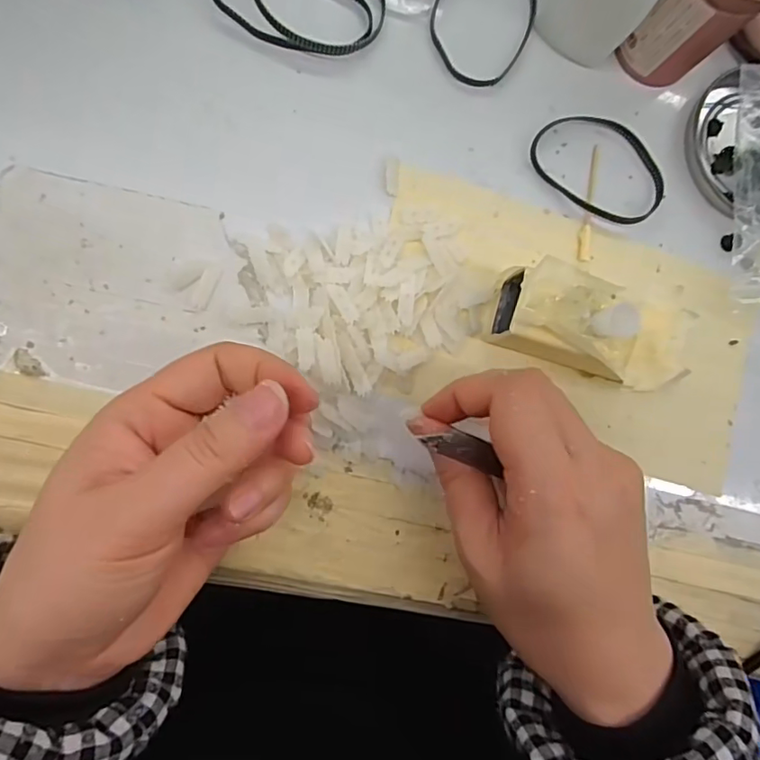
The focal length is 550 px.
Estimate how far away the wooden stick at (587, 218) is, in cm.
27.1
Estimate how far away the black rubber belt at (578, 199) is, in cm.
27.2
